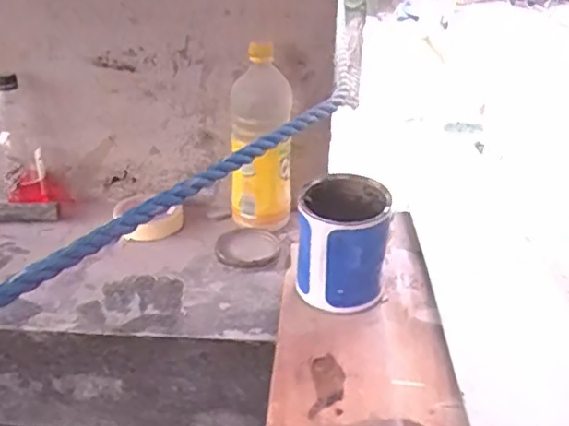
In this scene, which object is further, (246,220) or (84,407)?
(246,220)

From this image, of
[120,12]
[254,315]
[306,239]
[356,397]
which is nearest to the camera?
[356,397]

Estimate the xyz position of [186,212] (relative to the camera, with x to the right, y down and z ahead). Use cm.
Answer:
(-14.5, -0.1, 89.6)

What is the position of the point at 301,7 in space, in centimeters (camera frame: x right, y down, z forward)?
(2.2, -27.2, 80.1)

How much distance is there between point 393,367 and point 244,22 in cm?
48.1

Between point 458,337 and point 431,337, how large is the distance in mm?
35

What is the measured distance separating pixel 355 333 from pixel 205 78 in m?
0.410

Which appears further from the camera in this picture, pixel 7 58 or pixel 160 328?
pixel 7 58

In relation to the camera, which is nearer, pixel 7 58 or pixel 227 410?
pixel 227 410

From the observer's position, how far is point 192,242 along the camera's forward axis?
0.834 metres

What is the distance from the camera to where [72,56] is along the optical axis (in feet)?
2.827

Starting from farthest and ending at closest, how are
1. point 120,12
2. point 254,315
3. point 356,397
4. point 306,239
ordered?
point 120,12
point 254,315
point 306,239
point 356,397

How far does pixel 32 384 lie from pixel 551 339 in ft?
1.908

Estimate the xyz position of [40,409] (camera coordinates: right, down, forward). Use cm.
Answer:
(-29.8, 24.0, 73.5)

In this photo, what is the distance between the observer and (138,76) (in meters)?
0.840

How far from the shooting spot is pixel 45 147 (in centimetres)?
89.6

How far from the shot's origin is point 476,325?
62.6cm

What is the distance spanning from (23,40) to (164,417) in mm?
543

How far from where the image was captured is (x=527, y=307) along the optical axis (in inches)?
26.33

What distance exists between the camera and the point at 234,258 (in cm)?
79.2

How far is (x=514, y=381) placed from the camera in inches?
21.69

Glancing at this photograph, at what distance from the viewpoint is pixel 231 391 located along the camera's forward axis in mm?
696

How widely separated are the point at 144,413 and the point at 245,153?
33.1 centimetres
